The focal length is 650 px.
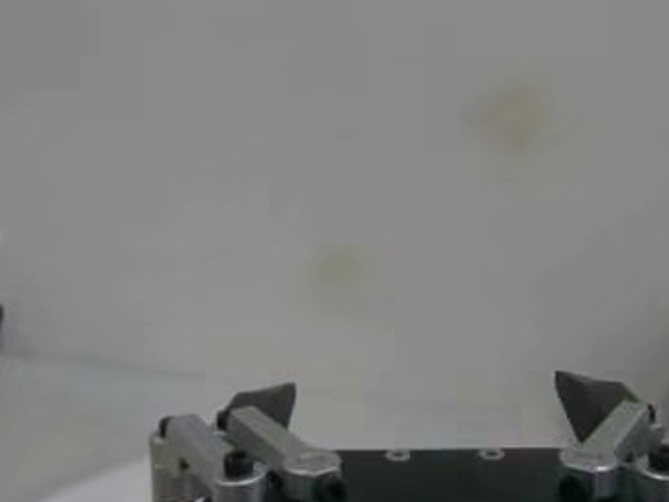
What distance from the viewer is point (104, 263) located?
2.320 ft

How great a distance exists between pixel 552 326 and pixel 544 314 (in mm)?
16

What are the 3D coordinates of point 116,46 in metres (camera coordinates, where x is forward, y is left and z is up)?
(0.695, 0.225, 0.214)

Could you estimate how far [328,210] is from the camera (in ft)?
2.23

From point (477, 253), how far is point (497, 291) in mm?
46

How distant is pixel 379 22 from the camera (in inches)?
25.72

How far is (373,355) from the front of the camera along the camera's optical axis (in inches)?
27.43

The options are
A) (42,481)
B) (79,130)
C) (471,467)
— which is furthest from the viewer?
(79,130)

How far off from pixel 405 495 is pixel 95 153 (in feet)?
2.08

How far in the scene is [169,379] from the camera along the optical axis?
2.295 feet

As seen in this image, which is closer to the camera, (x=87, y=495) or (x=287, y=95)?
(x=87, y=495)

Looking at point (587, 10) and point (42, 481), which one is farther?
point (587, 10)

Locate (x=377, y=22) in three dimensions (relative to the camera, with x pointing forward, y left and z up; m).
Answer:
(0.654, -0.045, 0.233)

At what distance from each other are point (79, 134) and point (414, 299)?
39.3 cm

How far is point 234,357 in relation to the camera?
708 mm

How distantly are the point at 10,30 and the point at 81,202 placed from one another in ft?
0.64

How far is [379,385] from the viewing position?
700 mm

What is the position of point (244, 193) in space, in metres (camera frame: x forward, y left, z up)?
(0.687, 0.092, 0.060)

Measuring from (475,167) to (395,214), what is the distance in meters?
0.10

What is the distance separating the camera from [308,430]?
0.61 m

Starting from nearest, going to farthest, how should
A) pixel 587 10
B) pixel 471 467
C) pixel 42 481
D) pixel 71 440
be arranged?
pixel 471 467, pixel 42 481, pixel 71 440, pixel 587 10

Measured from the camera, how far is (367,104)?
0.66 metres

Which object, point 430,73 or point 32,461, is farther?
point 430,73
